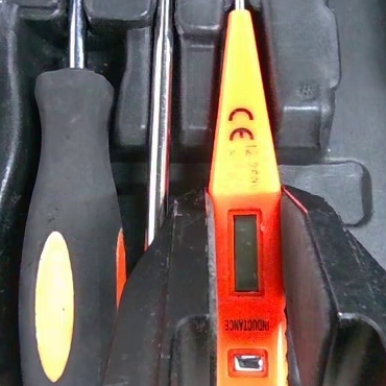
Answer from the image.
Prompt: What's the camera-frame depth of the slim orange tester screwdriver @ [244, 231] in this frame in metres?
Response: 0.092 meters.

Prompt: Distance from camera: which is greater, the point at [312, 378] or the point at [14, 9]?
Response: The point at [14, 9].

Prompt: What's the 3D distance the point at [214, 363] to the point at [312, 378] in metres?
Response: 0.019 meters.

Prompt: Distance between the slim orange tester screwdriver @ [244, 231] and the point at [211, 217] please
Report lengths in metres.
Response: 0.010 meters.

